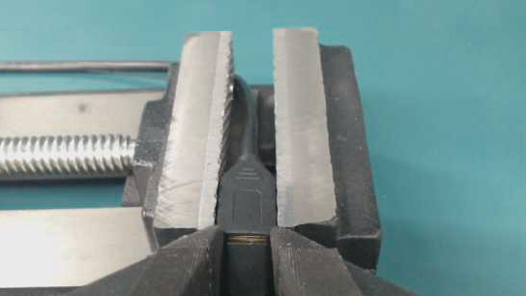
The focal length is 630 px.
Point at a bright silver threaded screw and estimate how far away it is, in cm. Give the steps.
Location: (66, 157)
Edge pixels: (39, 136), (40, 179)
Size in the image = √((40 − 39)² + (179 − 136)²) = 43 px
Physical size ≈ 1.7 cm
Distance from the camera = focal length × physical size ÷ size in the image = 630 × 1.7 ÷ 43 = 24.9 cm
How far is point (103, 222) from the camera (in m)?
0.232
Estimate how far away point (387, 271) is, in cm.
25.2
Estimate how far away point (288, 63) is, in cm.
24.7
